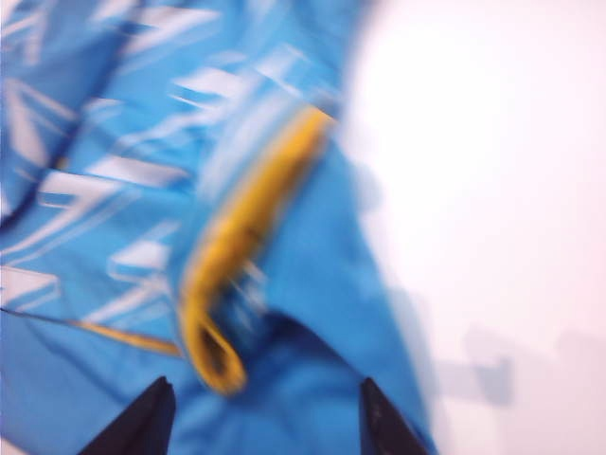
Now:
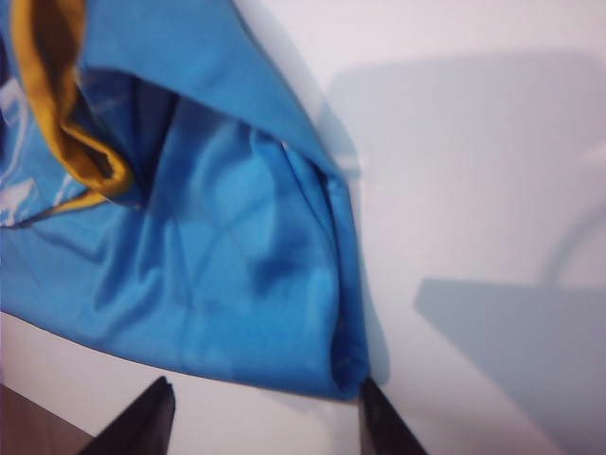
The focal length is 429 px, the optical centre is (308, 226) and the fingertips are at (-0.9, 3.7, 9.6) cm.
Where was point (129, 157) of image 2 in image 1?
[247, 364]
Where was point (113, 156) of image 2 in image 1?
[237, 363]
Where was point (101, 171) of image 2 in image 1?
[216, 364]
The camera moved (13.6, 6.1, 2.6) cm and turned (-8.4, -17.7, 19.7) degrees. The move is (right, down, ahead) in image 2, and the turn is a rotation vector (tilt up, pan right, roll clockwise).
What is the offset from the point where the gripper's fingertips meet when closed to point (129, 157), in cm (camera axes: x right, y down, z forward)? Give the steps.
Same point in image 1: (247, 364)
Lens distortion: small
Corrected for the turn = (247, 364) rotated by (8.4, 17.7, -19.7) degrees = (417, 289)
Disparity in x = 417 - 129 = 288 px
Pixels from centre = 417 - 308 = 109 px
Depth = (focal length * move right - pixels from centre * move ahead) / disparity = (429 * 13.6 - 109 * 2.6) / 288 = (5834.4 - 283.4) / 288 = 5551 / 288 = 19.3 cm
Right of the camera = (x - centre x) * depth / focal length = (129 - 308) * 19.3 / 429 = -8.1 cm
Down from the camera = (y - centre y) * depth / focal length = (157 - 226) * 19.3 / 429 = -3.1 cm
From the fingertips = (right, down, depth) - fingertips = (-8.1, -3.1, 19.3) - (-0.9, 3.7, 9.6) = (-7.2, -6.8, 9.7) cm
Between the fingers? no
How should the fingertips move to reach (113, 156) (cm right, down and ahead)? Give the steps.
Same point in image 1: (237, 363)
Lens distortion: small
Corrected for the turn = (237, 363) rotated by (8.4, 17.7, -19.7) degrees = (407, 291)
Disparity in x = 407 - 113 = 294 px
Pixels from centre = 407 - 308 = 99 px
Depth = (focal length * move right - pixels from centre * move ahead) / disparity = (429 * 13.6 - 99 * 2.6) / 294 = (5834.4 - 257.4) / 294 = 5577 / 294 = 19.0 cm
Right of the camera = (x - centre x) * depth / focal length = (113 - 308) * 19.0 / 429 = -8.6 cm
Down from the camera = (y - centre y) * depth / focal length = (156 - 226) * 19.0 / 429 = -3.1 cm
From the fingertips = (right, down, depth) - fingertips = (-8.6, -3.1, 19.0) - (-0.9, 3.7, 9.6) = (-7.7, -6.8, 9.4) cm
Between the fingers? no
